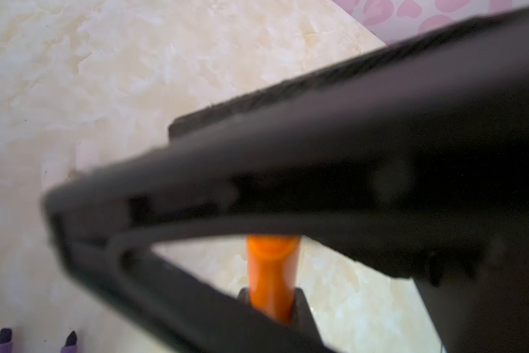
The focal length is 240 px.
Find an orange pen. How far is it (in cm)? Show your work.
Position in the image: (265, 289)
Opposite edges: (248, 275), (295, 279)
Apparent size = √((295 − 248)² + (279 − 275)²) = 47 px
True size ≈ 1.4 cm
Depth = focal length × true size / apparent size = 240 × 1.4 / 47 = 7.1 cm
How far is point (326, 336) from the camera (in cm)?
20.6
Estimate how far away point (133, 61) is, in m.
0.25
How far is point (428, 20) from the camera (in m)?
0.44
